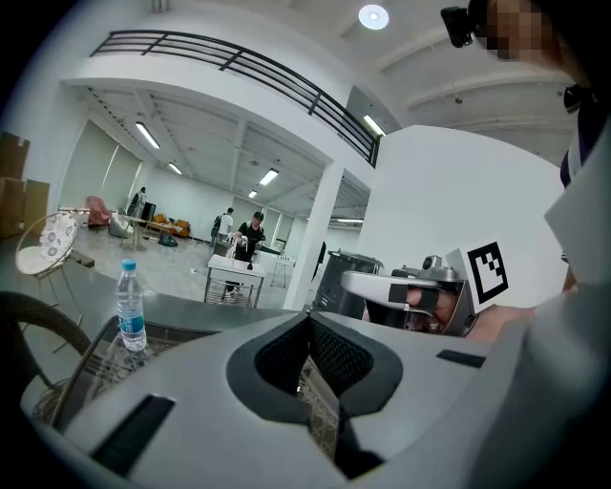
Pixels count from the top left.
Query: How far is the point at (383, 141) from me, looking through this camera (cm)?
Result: 229.8 cm
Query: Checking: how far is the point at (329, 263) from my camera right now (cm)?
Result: 168.4 cm
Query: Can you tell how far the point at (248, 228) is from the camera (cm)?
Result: 217.7 cm
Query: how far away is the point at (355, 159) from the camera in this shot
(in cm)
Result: 205.4 cm
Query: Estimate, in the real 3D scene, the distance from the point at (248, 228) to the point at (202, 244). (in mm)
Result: 3691 mm
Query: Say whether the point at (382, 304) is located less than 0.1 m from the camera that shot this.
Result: nope
